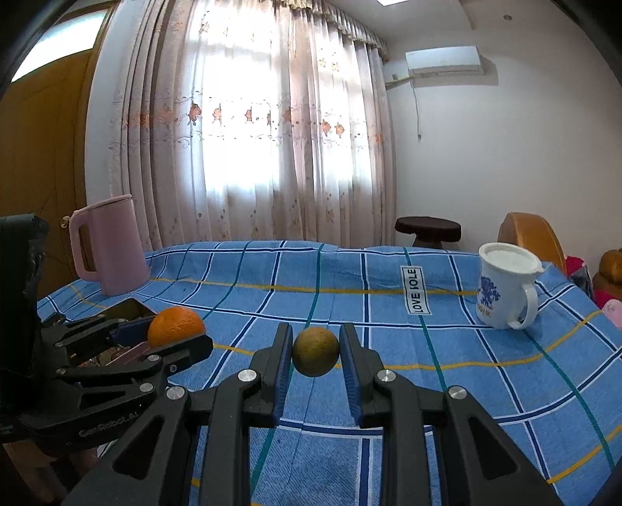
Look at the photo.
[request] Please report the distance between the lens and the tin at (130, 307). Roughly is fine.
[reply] Approx. 29 centimeters
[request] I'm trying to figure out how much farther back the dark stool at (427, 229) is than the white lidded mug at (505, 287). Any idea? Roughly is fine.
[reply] Approx. 155 centimeters
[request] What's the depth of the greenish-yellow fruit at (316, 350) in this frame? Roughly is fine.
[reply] Approx. 11 centimeters
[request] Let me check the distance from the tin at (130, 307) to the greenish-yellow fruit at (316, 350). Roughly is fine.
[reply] Approx. 34 centimeters
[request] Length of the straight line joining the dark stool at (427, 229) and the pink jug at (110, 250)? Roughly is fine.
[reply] Approx. 198 centimeters
